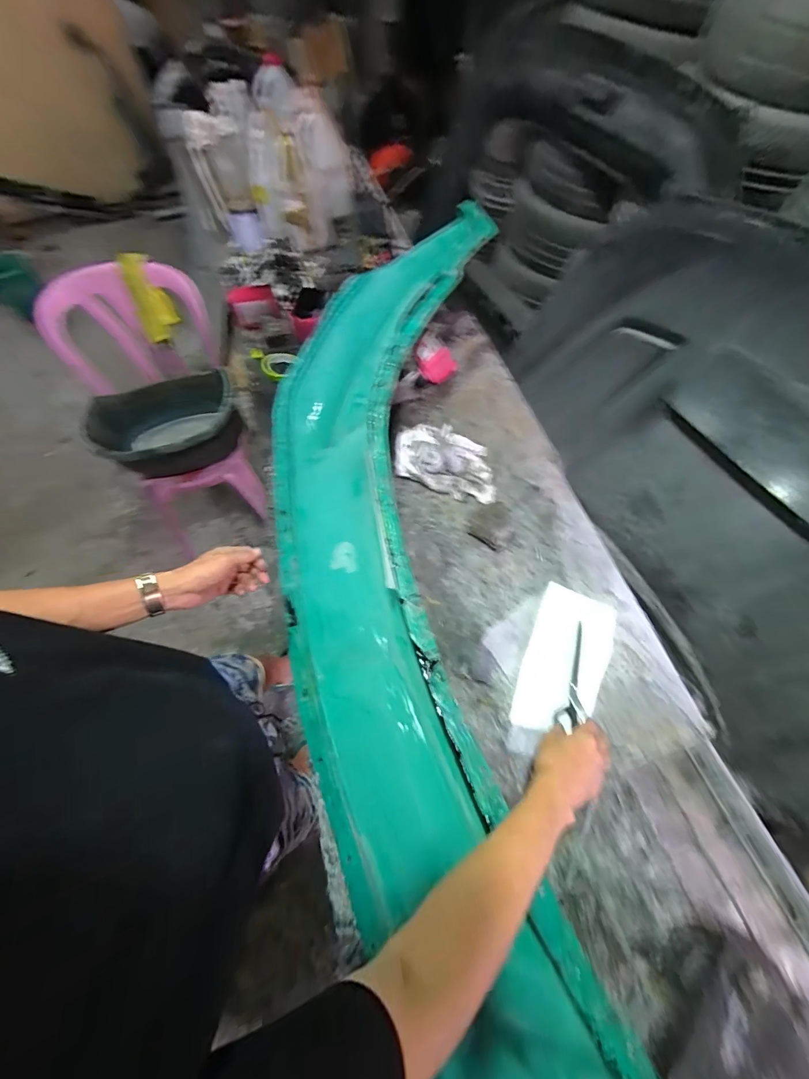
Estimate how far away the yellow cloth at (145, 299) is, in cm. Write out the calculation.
Edges: (131, 253), (169, 343)
Actual size ≈ 28.1 cm
Apparent size = √((169 − 131)² + (343 − 253)²) = 98 px
Focal length ≈ 380 px
Depth = focal length × actual size ÷ apparent size = 380 × 28.1 ÷ 98 = 109.0 cm
